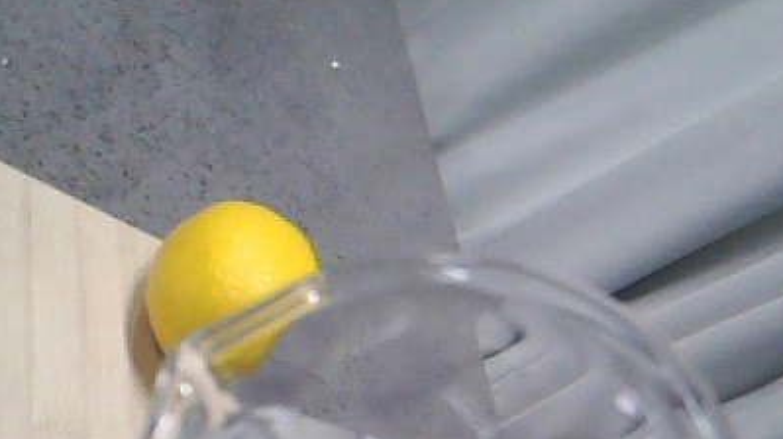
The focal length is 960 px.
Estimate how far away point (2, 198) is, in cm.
32.9
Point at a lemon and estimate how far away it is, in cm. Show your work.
Location: (232, 253)
Opposite edges: (146, 300), (290, 224)
Span in the image = √((290 - 146)² + (300 - 224)²) = 163 px
Actual span ≈ 6.1 cm
Depth = focal length × actual span / span in the image = 960 × 6.1 / 163 = 35.9 cm
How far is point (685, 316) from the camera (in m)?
0.638
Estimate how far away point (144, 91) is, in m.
0.463
